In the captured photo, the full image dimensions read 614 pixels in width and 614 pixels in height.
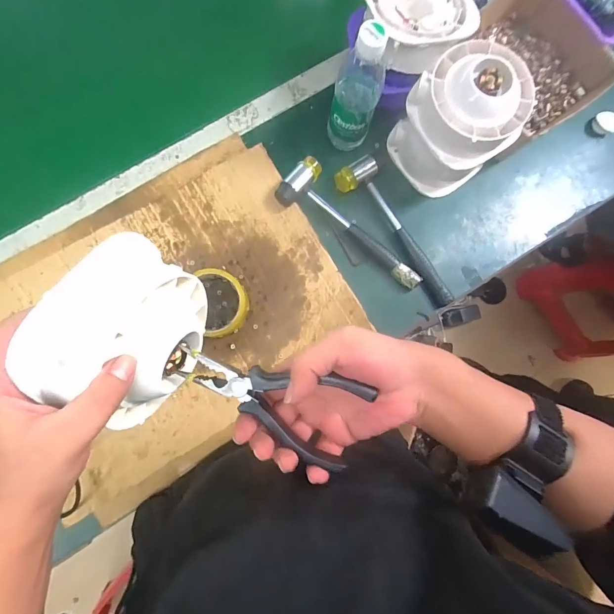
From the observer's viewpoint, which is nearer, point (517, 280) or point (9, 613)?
point (9, 613)

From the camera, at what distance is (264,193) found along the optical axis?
537mm

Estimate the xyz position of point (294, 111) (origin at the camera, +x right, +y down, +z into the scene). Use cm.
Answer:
(-2.0, -31.2, 56.4)

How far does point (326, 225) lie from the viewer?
541 mm

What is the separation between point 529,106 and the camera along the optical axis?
43.6 cm

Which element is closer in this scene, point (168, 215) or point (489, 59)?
point (489, 59)

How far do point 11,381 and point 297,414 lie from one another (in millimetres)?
191

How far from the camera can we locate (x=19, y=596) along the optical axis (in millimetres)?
215

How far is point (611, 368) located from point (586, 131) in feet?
3.742

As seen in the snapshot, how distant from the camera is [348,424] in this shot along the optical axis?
0.275m

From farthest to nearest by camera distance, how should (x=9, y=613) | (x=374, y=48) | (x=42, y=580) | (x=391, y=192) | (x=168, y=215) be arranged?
(x=391, y=192), (x=168, y=215), (x=374, y=48), (x=42, y=580), (x=9, y=613)

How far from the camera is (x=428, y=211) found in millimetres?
574

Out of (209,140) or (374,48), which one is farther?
(209,140)

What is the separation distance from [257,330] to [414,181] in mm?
337

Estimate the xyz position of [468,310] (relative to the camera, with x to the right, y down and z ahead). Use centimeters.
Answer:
(55.9, 1.3, 121.8)

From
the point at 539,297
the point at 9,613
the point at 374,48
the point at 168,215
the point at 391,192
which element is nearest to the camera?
the point at 9,613

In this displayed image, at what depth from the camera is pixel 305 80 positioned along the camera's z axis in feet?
1.865

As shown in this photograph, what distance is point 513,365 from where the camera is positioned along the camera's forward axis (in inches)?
54.59

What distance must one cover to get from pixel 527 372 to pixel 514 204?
102.0 cm

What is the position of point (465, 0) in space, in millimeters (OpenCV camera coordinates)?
(209, -404, 465)

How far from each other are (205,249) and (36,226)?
0.813 ft

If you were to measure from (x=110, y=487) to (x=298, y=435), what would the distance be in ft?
1.155

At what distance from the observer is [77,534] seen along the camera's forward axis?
19.17 inches
